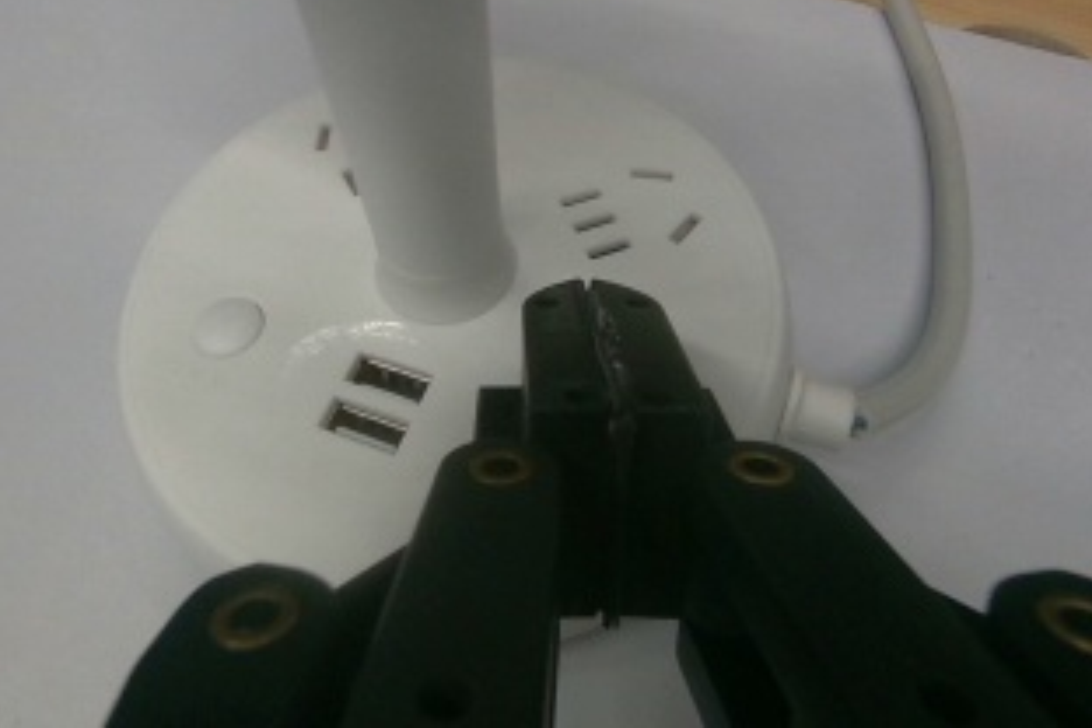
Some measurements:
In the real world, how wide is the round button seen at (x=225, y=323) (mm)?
Approximately 12 millimetres.
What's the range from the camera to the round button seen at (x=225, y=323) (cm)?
Around 13.0 centimetres.
